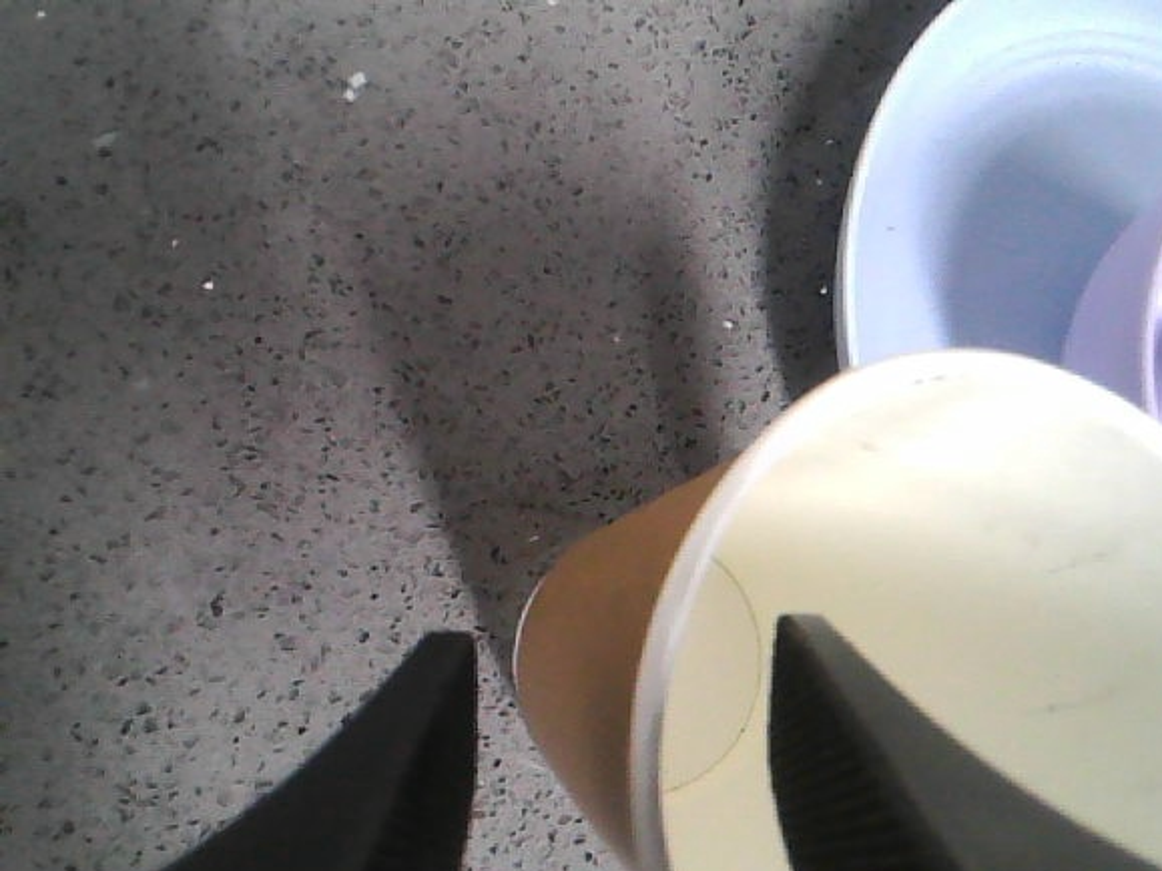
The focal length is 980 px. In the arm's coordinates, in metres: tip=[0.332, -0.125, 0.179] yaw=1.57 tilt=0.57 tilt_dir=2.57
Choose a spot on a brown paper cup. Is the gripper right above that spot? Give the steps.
Brown paper cup: at (558, 677)
Spot straight below the gripper: (625, 684)
Gap right in the image ~ 0.004 m
Gap up in the image ~ -0.005 m
Image right, in the arm's axes = (cos(yaw), sin(yaw)) = (cos(1.57), sin(1.57)) = (0.001, 1.000)
Image up, in the arm's axes = (-sin(yaw), cos(yaw)) = (-1.000, 0.001)
Move = gap right * image right + gap up * image up = 0.004 * (0.001, 1.000) + (-0.005) * (-1.000, 0.001) = (0.005, 0.004) m
Goal = tip + move = (0.332, -0.125) + (0.005, 0.004) = (0.337, -0.121) m
Length of the move = sqrt(0.005**2 + 0.004**2) = 0.006 m
Lined up (within 0.02 m)? 0.006 < 0.02, so yes
